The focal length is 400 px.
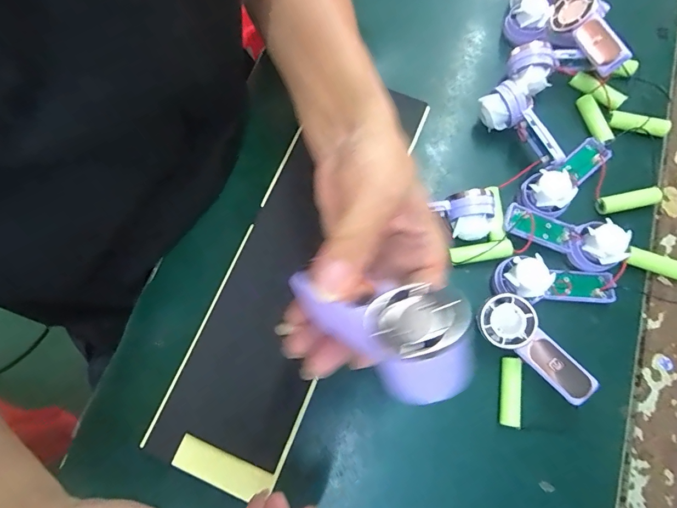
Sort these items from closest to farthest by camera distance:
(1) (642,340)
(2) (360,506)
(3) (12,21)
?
1. (3) (12,21)
2. (2) (360,506)
3. (1) (642,340)

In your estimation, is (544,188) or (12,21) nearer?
(12,21)

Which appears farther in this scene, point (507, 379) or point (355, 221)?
point (507, 379)

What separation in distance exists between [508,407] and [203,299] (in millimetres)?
255

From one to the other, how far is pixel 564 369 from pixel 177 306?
0.996 feet

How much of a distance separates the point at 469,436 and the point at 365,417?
7.9cm

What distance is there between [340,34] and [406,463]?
32.5 cm

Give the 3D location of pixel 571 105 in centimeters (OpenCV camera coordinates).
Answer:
(23.1, -14.8, 40.4)

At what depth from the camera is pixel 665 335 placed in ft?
1.046

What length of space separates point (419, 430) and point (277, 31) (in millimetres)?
336

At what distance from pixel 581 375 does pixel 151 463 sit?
1.060 feet

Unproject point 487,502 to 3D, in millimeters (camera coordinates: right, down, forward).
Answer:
(108, 181, 290)

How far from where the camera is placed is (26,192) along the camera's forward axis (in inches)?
9.16

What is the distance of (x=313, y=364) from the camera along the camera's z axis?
214 mm

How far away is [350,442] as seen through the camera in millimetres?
304

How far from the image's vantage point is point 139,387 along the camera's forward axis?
0.321m

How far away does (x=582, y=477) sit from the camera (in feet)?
0.957

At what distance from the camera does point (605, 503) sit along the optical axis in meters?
0.286

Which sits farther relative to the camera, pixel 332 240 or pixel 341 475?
pixel 341 475

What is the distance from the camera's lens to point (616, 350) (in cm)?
31.7

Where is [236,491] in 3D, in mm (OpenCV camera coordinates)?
(-75, 174, 291)

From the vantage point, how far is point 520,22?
1.336ft

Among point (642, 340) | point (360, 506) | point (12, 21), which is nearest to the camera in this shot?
point (12, 21)
